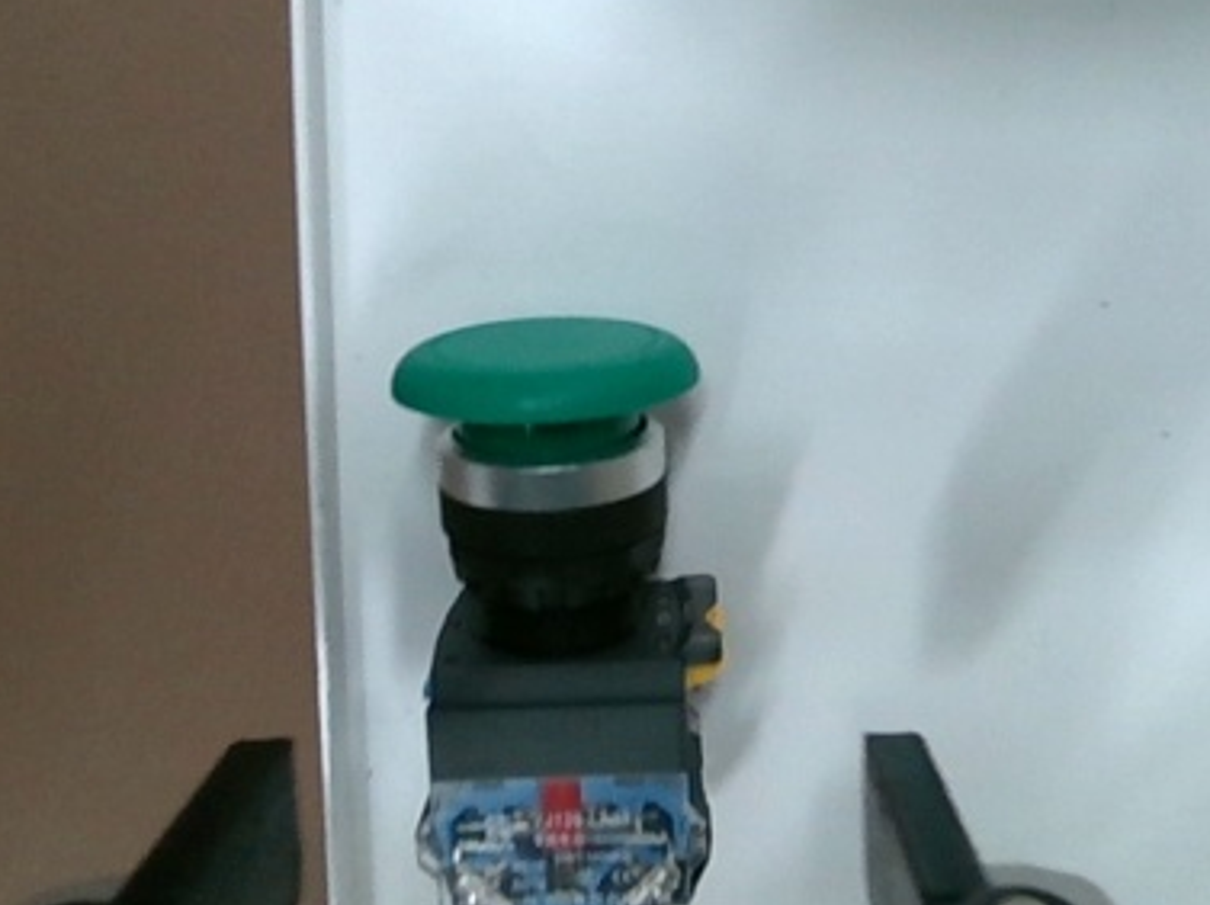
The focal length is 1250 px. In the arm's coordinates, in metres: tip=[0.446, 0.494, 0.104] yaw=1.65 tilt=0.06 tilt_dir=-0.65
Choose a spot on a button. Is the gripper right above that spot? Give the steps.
Button: at (556, 611)
Where the gripper would land: (603, 639)
Error right in the image ≈ -0.008 m
Error up in the image ≈ 0.005 m
Image right, in the arm's axes = (cos(yaw), sin(yaw)) = (cos(1.65), sin(1.65)) = (-0.079, 0.997)
Image up, in the arm's axes = (-sin(yaw), cos(yaw)) = (-0.997, -0.079)
Move = error right · image right + error up · image up = -0.008 · (-0.079, 0.997) + 0.005 · (-0.997, -0.079) = (-0.004, -0.008) m
Goal = tip + move = (0.446, 0.494) + (-0.004, -0.008) = (0.442, 0.486) m
Length of the move = √((-0.004)² + (-0.008)²) = 0.009 m
Lined up (within 0.02 m)? 0.009 < 0.02, so yes
